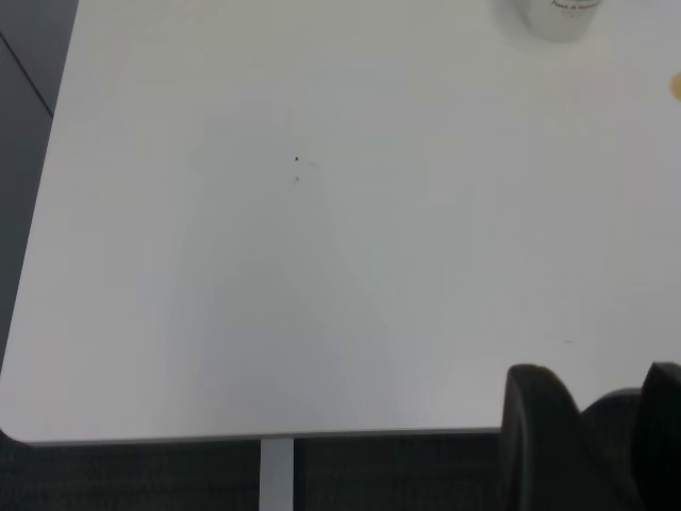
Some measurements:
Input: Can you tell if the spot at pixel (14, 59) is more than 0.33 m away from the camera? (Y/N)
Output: Y
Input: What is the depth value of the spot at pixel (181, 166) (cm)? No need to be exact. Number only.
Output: 56
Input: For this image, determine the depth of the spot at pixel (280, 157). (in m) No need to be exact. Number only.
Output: 0.56
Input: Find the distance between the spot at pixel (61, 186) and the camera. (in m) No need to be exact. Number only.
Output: 0.56
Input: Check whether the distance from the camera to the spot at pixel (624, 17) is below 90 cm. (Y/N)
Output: Y
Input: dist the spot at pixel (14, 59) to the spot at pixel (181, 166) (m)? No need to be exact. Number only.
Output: 0.31
